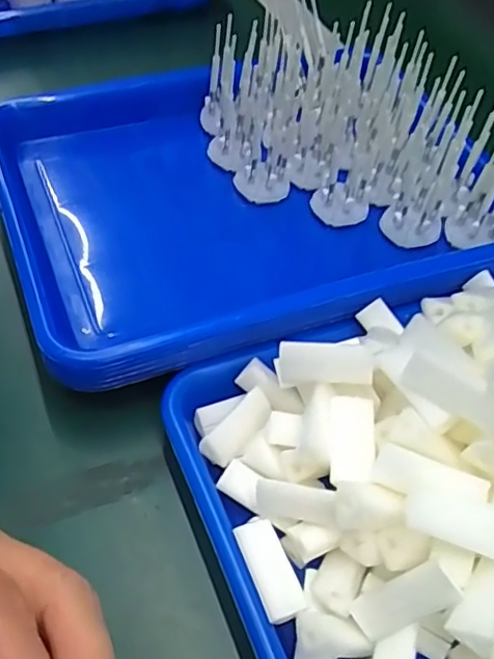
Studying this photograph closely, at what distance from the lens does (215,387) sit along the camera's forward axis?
13.33 inches

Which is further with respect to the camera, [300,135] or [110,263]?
[300,135]

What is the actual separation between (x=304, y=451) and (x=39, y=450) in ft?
0.501

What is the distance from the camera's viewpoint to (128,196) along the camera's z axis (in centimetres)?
48.1

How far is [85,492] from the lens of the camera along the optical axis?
31.5 cm

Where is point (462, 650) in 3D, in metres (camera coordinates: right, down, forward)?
(0.097, 0.146, 0.268)

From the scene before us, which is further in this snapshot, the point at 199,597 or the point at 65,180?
the point at 65,180

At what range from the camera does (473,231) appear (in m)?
0.425

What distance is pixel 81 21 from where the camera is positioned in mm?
609

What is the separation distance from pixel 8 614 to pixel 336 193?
34.4 centimetres

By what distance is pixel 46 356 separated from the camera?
0.316 metres

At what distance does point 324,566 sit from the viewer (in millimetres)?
279

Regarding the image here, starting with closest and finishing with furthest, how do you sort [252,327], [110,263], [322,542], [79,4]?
[322,542]
[252,327]
[110,263]
[79,4]

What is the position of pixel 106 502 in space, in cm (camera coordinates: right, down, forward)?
(-7.7, 9.6, 31.3)

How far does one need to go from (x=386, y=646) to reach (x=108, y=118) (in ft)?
1.338

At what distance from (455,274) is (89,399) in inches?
9.21

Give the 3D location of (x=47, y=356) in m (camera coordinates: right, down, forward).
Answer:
(-0.109, 0.015, 0.316)

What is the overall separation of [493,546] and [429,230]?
23.3 cm

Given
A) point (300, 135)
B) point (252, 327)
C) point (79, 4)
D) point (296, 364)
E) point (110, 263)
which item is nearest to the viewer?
point (296, 364)

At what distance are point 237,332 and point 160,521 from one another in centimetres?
11.3

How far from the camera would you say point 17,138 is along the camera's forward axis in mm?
448

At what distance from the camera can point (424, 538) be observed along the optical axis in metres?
0.266

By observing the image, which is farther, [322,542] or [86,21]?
[86,21]
